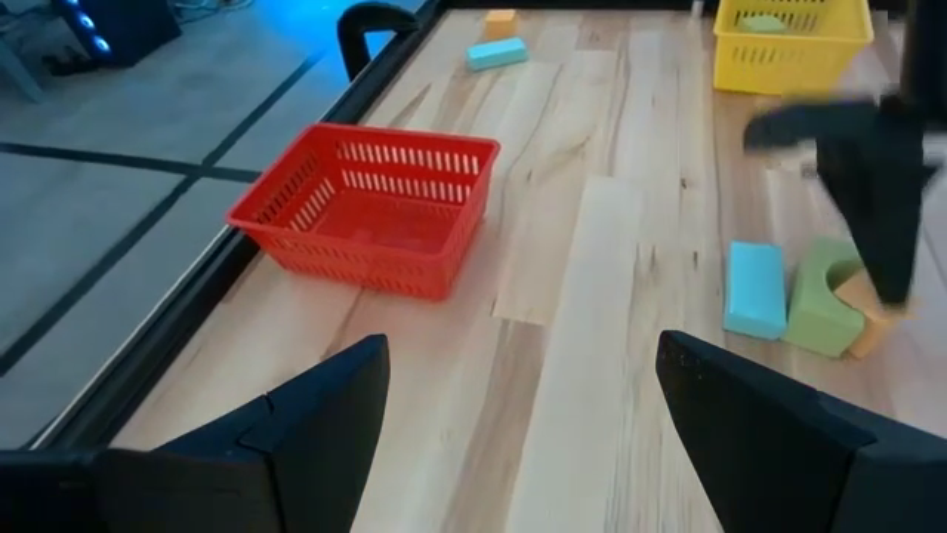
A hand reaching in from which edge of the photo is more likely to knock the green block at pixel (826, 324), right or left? Right.
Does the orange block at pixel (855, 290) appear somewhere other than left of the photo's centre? Yes.
